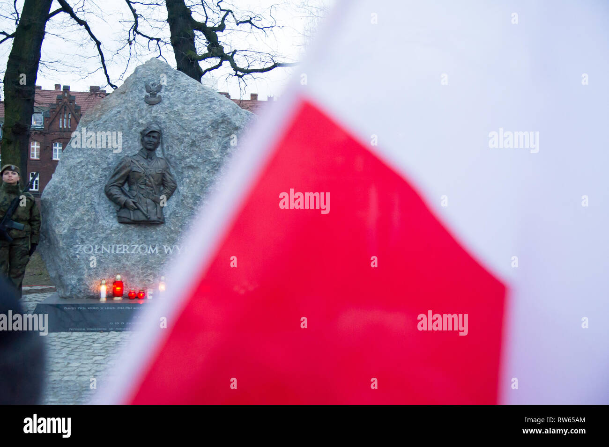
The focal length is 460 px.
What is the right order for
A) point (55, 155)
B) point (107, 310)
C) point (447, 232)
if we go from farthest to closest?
point (55, 155) > point (107, 310) > point (447, 232)

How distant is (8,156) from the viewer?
7137 millimetres

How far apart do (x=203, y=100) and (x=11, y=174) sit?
216 cm

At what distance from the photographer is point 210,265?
8.34ft

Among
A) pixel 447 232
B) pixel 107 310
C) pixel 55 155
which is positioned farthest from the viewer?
pixel 55 155

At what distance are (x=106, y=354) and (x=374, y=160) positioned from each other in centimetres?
317

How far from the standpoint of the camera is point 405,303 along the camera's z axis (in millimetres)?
2316

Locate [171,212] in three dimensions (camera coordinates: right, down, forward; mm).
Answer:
(-1391, -118, 4840)

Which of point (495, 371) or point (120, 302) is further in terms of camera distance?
point (120, 302)

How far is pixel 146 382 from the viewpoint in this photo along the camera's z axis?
2492 millimetres

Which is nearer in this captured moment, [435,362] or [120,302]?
[435,362]

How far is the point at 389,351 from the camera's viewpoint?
235 cm

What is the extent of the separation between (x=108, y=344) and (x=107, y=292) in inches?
23.3

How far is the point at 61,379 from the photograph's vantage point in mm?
3520

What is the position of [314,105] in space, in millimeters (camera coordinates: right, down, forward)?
(51, -602, 2357)

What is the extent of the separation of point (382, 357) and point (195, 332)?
100 centimetres

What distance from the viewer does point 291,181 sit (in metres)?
2.41

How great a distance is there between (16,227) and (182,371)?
3.42 metres

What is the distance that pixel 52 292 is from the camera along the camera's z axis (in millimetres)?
6887

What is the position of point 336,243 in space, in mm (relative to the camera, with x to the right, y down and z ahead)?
(163, 102, 2350)

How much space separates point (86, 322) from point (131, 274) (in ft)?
2.04

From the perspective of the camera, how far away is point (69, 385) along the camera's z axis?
341 centimetres

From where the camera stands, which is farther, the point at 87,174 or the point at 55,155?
the point at 55,155
